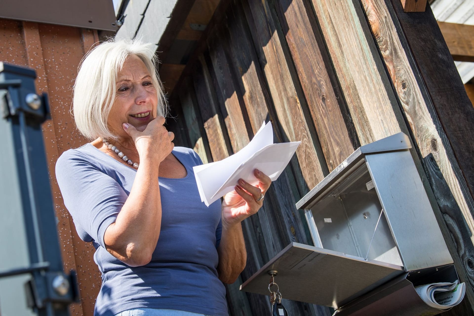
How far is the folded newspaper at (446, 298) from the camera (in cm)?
303.4
